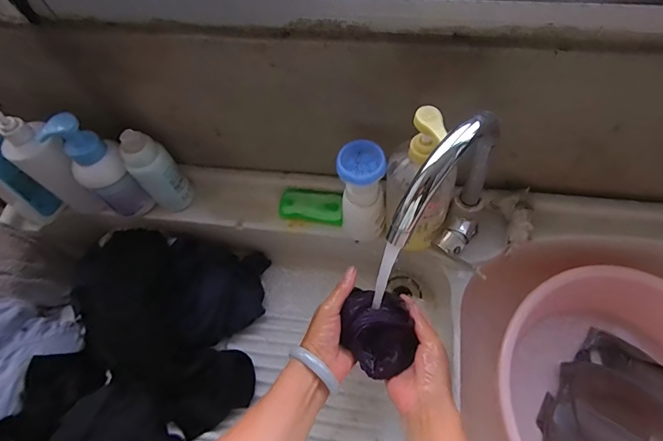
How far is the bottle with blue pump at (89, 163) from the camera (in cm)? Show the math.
Edge pixels: (54, 114), (145, 214)
True size ≈ 19.7 cm
Size in pixels = sqrt((145 - 54)^2 + (214 - 114)^2) = 135 px
Focal length ≈ 410 px
Distance = focal length * true size / size in pixels = 410 * 19.7 / 135 = 59.8 cm
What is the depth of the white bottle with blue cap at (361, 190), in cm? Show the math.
Edge pixels: (361, 139), (361, 241)
True size ≈ 14.3 cm
Size in pixels = 241 - 139 = 102 px
Distance = focal length * true size / size in pixels = 410 * 14.3 / 102 = 57.5 cm
